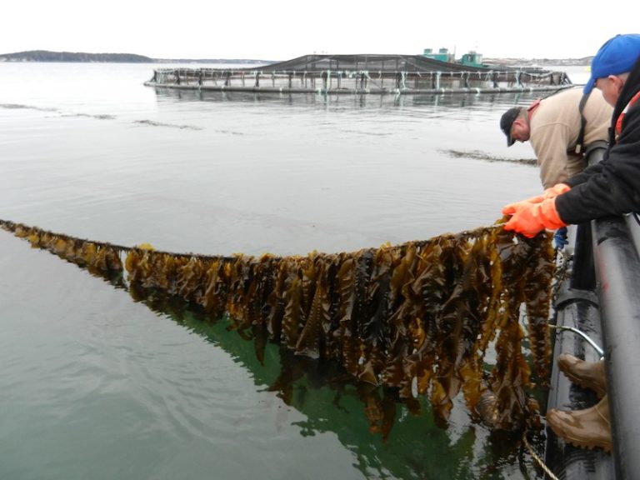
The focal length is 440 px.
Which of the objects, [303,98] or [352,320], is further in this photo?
[303,98]

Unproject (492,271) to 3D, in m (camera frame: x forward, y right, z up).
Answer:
(2.60, 1.02, -0.18)

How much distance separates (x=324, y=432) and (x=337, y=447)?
173mm

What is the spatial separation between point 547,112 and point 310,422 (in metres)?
3.49

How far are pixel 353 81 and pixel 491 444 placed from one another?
172 ft

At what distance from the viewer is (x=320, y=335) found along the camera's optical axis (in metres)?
3.67

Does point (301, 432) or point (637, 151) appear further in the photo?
point (301, 432)

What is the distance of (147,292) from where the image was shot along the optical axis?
538 cm

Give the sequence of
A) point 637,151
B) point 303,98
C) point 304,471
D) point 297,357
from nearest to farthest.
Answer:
1. point 637,151
2. point 304,471
3. point 297,357
4. point 303,98

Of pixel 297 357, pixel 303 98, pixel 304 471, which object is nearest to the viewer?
pixel 304 471

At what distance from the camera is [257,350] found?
13.8 ft

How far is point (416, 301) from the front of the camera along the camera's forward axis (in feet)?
9.37

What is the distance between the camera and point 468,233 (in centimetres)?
264

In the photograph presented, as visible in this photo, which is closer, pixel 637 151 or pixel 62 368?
pixel 637 151

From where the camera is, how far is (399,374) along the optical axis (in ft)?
10.4

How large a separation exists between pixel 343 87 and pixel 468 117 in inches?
810

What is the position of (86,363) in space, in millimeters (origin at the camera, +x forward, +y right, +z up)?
(4125, -2184, -1156)

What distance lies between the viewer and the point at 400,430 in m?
3.27

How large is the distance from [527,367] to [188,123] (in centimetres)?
2111

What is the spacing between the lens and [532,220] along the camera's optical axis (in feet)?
7.84

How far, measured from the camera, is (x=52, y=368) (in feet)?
13.3

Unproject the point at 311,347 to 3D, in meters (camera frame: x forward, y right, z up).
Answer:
(3.82, -0.08, -0.93)

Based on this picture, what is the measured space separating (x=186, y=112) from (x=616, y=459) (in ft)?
92.2
